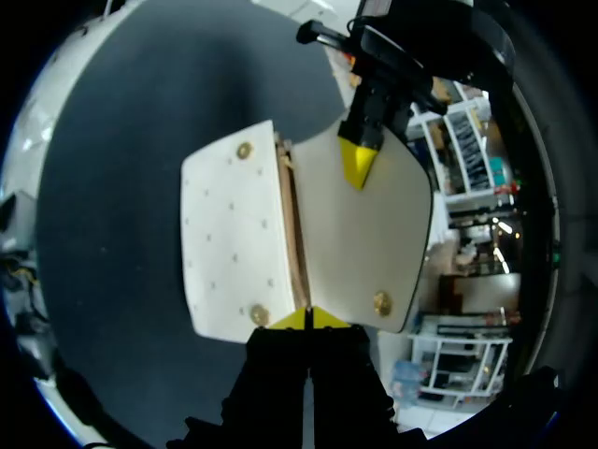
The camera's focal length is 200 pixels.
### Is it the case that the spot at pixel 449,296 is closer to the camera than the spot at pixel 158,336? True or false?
false

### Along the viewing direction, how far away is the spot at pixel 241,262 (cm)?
16.4 cm

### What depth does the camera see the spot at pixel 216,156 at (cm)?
18.6 cm

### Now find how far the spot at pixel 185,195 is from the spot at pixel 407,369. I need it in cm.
334.1 cm

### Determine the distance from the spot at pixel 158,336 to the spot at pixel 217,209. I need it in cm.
18.1 cm

